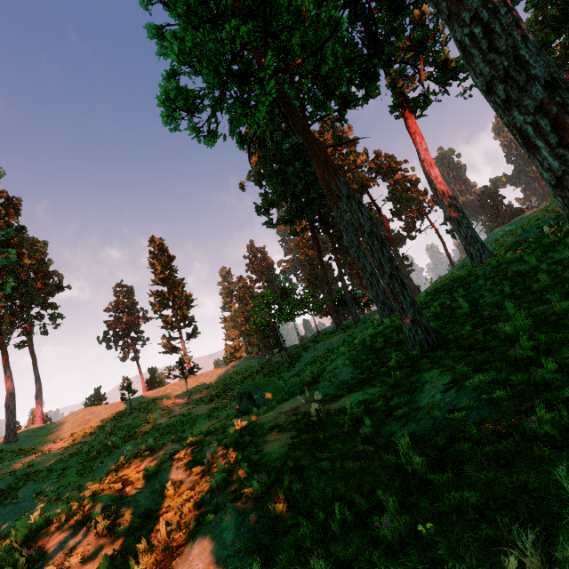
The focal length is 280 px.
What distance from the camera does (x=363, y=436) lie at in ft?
18.2

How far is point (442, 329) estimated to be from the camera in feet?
28.7

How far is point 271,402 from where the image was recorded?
501 inches

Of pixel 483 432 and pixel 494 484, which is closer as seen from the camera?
pixel 494 484

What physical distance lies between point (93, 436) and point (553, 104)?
36053 mm

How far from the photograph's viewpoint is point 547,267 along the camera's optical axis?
856 centimetres

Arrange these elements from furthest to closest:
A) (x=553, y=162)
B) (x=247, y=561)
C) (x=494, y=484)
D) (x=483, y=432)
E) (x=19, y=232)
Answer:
(x=19, y=232)
(x=553, y=162)
(x=247, y=561)
(x=483, y=432)
(x=494, y=484)

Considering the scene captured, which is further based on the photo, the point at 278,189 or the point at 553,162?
the point at 278,189

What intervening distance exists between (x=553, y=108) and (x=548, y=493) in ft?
21.4

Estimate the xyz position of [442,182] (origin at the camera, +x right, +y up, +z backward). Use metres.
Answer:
(9.78, 6.31, -17.62)

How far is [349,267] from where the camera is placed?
2292 inches

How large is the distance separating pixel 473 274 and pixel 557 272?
4.49 metres

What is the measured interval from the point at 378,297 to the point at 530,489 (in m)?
16.7

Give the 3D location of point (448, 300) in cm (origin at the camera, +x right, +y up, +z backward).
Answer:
(631, -60, -1095)

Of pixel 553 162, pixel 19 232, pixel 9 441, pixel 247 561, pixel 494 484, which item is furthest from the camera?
pixel 19 232

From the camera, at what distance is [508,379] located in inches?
171

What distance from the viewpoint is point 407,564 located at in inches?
115

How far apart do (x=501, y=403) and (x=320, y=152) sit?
27.4 ft

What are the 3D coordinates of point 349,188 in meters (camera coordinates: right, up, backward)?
(2.08, 3.04, -9.04)

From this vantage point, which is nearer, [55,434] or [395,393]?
[395,393]

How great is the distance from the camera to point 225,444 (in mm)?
8367

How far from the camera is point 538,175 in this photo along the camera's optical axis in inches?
2950

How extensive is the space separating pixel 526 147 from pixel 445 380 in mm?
5074
